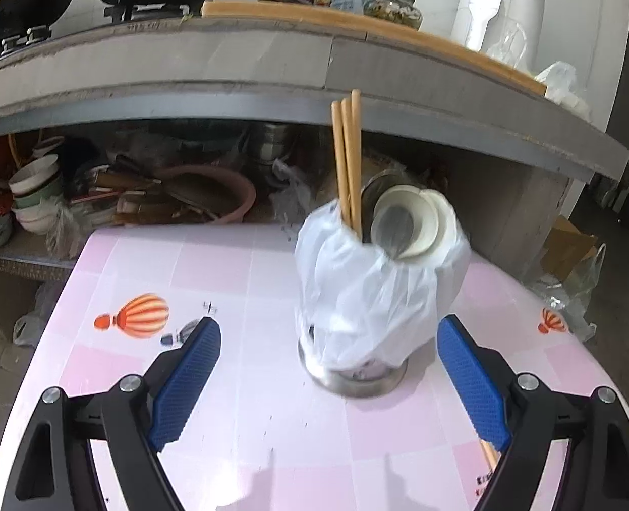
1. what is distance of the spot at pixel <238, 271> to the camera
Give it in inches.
15.1 inches
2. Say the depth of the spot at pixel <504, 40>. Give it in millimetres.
372 millimetres
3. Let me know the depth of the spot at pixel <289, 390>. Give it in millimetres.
276 millimetres
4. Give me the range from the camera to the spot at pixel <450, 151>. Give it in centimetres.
66.8 centimetres
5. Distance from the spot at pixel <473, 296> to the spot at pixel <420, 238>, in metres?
0.240 metres
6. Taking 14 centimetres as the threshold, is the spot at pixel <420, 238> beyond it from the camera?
yes
